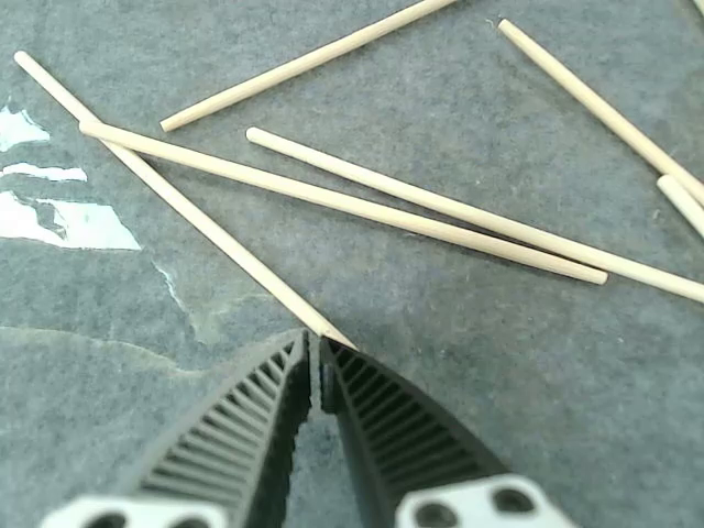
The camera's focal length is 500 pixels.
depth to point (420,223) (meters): 0.174
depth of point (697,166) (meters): 0.188
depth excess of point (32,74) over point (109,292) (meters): 0.032
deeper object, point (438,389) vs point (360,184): point (360,184)
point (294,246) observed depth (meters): 0.175
